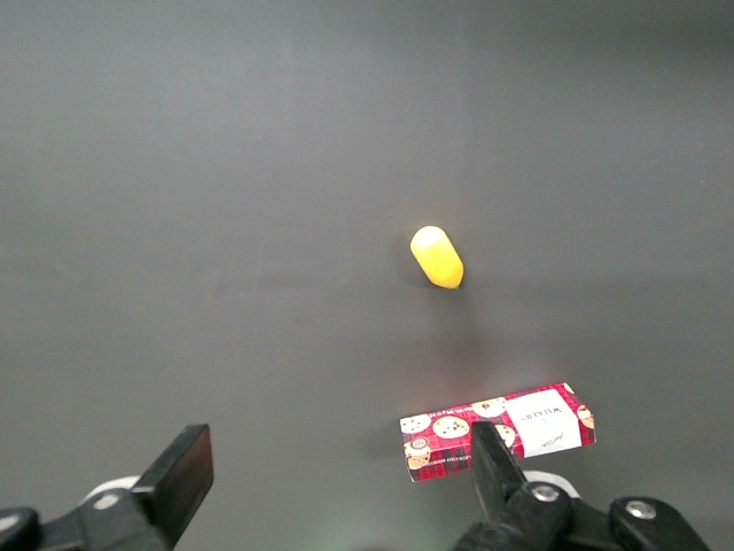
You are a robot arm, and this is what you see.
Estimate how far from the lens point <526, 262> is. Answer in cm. 57.7 centimetres
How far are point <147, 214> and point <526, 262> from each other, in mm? 491 millimetres
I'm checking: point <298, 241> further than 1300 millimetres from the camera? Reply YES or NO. NO
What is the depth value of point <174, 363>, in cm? 60.7 centimetres
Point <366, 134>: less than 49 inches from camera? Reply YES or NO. YES
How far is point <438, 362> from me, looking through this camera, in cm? 60.5 centimetres
